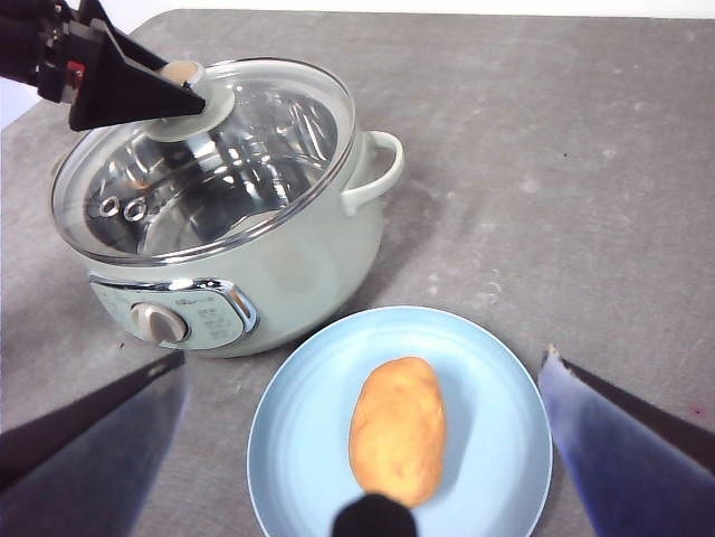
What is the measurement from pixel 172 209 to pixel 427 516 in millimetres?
341

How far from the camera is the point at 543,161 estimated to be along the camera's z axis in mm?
505

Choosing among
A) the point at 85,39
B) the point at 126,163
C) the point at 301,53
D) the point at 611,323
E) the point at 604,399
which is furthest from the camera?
the point at 301,53

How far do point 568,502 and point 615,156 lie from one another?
331 millimetres

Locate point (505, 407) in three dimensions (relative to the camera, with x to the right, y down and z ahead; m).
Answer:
(0.096, 0.098, 0.350)

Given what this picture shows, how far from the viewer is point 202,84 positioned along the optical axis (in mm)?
363

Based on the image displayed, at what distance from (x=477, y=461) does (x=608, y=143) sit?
1.135 feet

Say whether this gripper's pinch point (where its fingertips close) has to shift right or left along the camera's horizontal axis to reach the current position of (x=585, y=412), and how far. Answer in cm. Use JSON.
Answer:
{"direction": "right", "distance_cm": 4.8}

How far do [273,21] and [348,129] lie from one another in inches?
22.21

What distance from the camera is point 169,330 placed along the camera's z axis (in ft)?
1.14

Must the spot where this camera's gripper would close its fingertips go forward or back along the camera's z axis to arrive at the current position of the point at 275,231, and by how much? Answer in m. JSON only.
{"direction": "forward", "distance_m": 0.192}

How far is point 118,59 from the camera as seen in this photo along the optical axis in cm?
31.3

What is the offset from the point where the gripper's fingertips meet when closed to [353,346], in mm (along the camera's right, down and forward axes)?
(-10, 37, 263)

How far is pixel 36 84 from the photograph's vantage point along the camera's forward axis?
12.00 inches

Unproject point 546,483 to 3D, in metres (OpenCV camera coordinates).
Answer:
(0.108, 0.130, 0.304)

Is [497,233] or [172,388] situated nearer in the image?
[172,388]

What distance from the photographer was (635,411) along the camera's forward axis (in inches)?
3.89

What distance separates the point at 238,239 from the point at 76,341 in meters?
0.25

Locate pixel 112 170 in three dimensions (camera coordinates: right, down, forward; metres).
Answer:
(-0.214, -0.081, 0.427)

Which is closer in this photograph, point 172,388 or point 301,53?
point 172,388

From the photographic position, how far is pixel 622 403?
0.10 m

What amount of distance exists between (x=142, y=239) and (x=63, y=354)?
130mm

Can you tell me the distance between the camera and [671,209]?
1.433ft

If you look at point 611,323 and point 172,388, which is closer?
point 172,388

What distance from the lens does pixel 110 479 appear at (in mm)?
96

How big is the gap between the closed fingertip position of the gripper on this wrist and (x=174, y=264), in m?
0.22

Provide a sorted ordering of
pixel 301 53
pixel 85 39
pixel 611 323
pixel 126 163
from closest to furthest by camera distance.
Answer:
pixel 85 39
pixel 611 323
pixel 126 163
pixel 301 53
